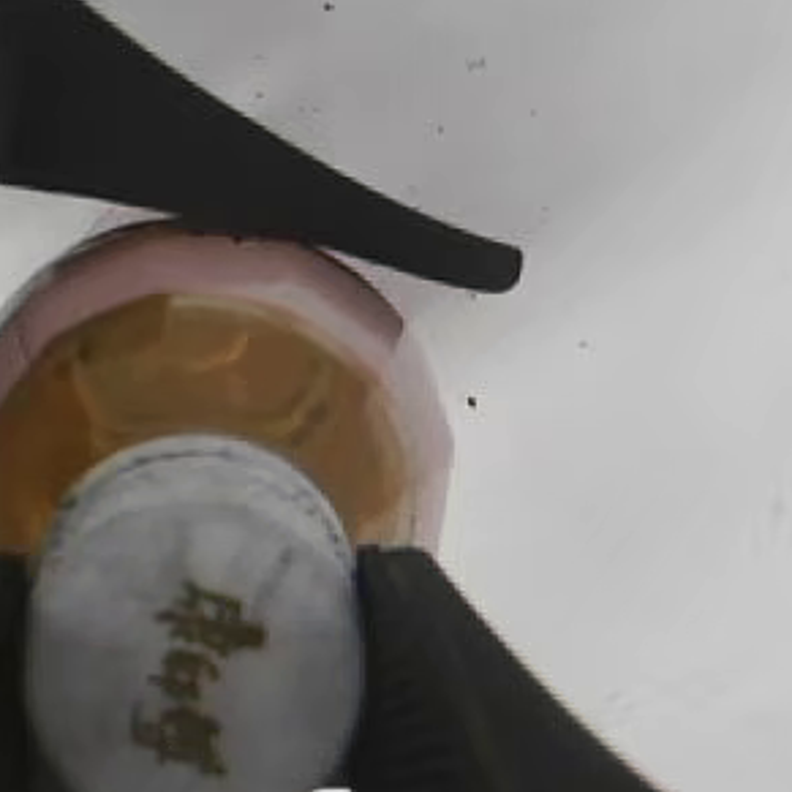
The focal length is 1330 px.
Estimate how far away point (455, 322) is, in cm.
31.4
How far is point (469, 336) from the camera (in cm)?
31.4
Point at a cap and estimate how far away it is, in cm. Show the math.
Pixel: (197, 670)
Edges: (28, 635), (360, 635)
Size in the image = 360 − 28 = 332 px
True size ≈ 2.5 cm
Distance from the camera = focal length × true size / size in the image = 1330 × 2.5 / 332 = 10.0 cm
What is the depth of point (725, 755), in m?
0.327
